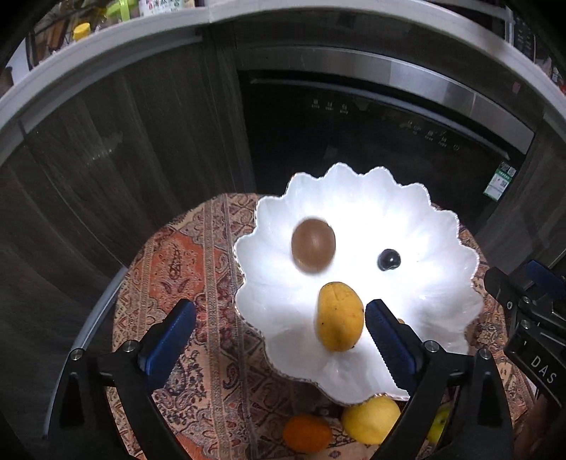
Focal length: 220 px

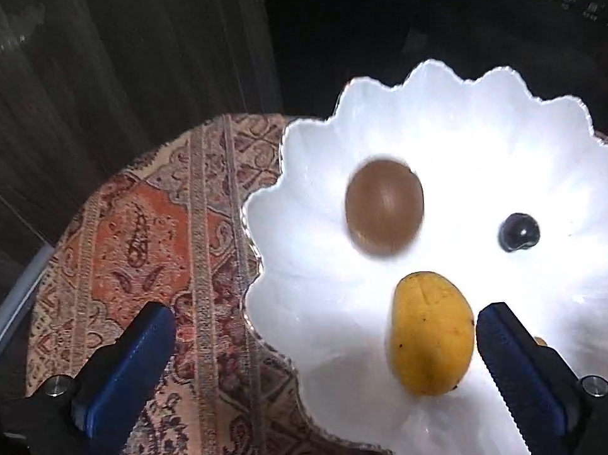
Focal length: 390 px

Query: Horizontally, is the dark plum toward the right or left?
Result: Right.
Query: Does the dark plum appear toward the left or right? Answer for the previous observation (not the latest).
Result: Right.
